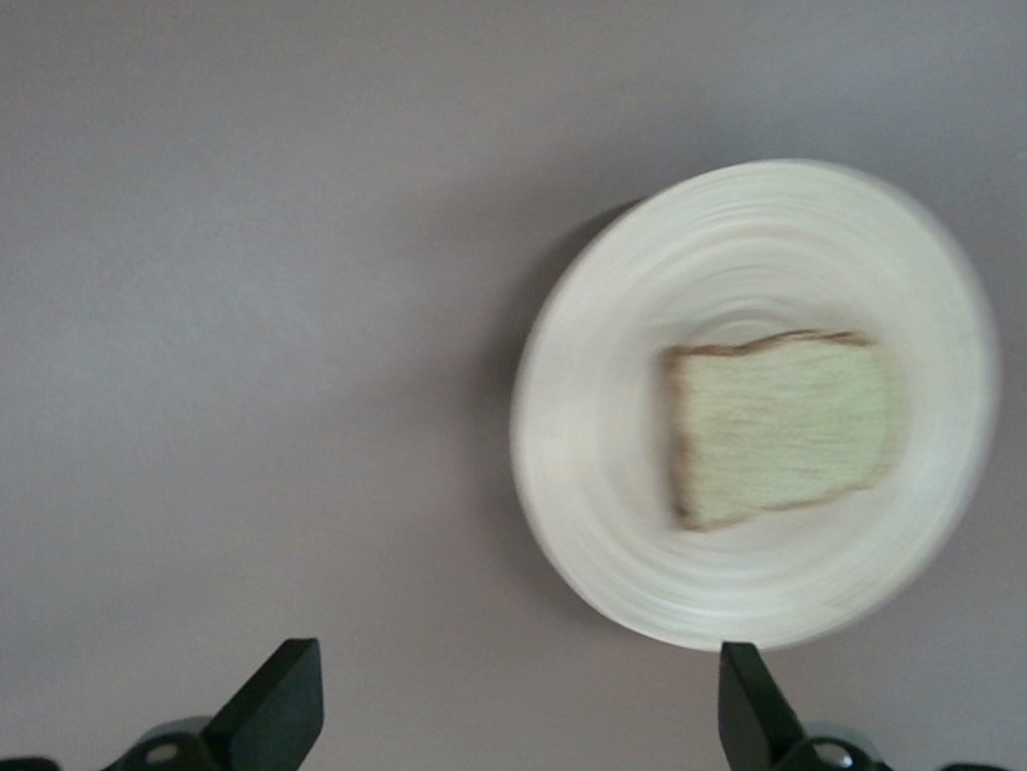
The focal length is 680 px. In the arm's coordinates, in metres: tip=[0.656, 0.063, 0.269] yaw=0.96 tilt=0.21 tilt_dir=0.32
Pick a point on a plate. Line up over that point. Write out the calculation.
Plate: at (754, 252)
Going straight down, the gripper lands at: (474, 437)
Gap right in the picture ≈ 0.170 m
Gap up in the picture ≈ 0.109 m
Picture right, in the arm's axes = (cos(yaw), sin(yaw)) = (cos(0.96), sin(0.96)) = (0.574, 0.819)
Picture up, in the arm's axes = (-sin(yaw), cos(yaw)) = (-0.819, 0.574)
Move = gap right × picture right + gap up × picture up = 0.170 × (0.574, 0.819) + 0.109 × (-0.819, 0.574) = (0.008, 0.202) m
Goal = tip + move = (0.656, 0.063) + (0.008, 0.202) = (0.664, 0.265) m
Distance to move = √(0.008² + 0.202²) = 0.202 m
Already lined up (within 0.02 m)? 0.202 ≥ 0.02, so no
